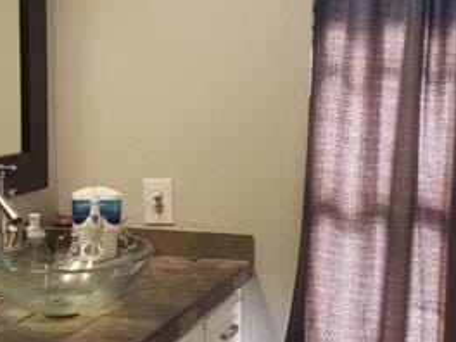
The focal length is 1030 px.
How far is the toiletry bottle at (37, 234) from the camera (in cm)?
258.8
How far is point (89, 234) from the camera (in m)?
2.587
